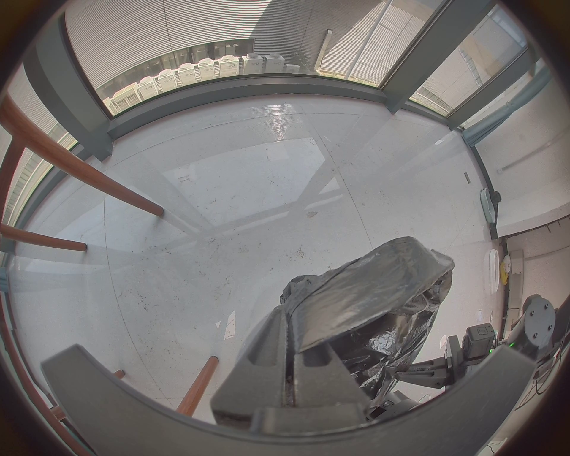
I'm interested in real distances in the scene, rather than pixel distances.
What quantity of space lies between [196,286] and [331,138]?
0.65 metres

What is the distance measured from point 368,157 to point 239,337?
742 mm

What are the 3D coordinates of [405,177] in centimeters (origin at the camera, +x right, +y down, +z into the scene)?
(53.9, -22.6, 55.6)

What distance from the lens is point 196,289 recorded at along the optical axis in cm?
33.8

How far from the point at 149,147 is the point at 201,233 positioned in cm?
37.9

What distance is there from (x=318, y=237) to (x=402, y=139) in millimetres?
742

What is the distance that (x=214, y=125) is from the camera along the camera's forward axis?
0.45 meters

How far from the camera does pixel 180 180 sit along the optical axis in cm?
38.9

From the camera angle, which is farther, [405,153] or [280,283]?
[405,153]

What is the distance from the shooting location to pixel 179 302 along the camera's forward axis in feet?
1.05

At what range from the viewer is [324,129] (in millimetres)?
523

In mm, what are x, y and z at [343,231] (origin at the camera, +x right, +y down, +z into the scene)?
(180, 10, 447)

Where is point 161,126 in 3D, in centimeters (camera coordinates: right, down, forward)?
(-44.2, -36.7, 40.4)

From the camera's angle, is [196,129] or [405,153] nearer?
[196,129]

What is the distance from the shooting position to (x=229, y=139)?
447mm

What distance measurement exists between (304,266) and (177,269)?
32.9cm

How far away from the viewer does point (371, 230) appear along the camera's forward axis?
1.535 feet

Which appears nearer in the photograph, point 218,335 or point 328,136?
point 218,335

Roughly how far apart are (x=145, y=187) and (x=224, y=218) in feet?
0.92

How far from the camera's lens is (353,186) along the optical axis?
49.1 centimetres

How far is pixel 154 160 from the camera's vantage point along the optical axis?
382 mm
